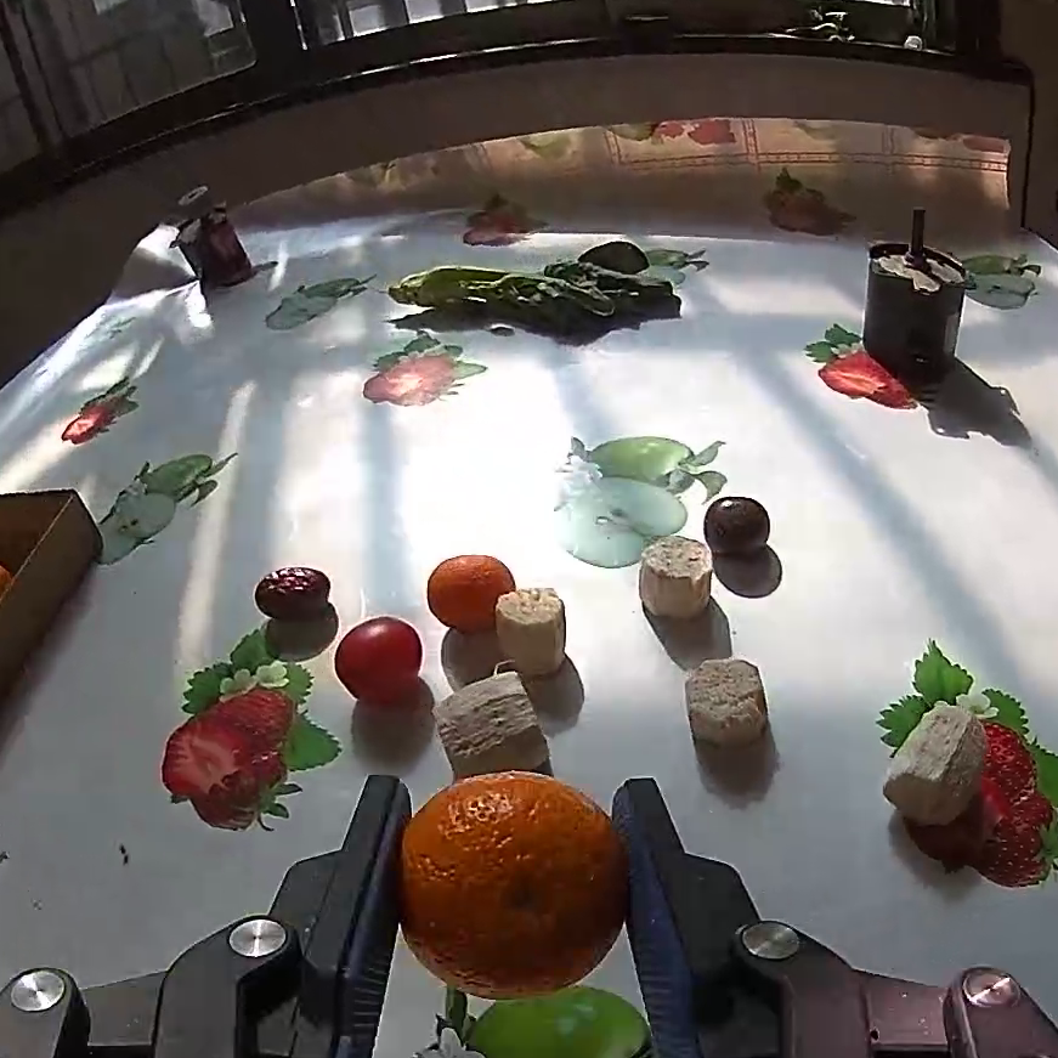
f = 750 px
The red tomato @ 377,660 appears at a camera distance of 10 inches.
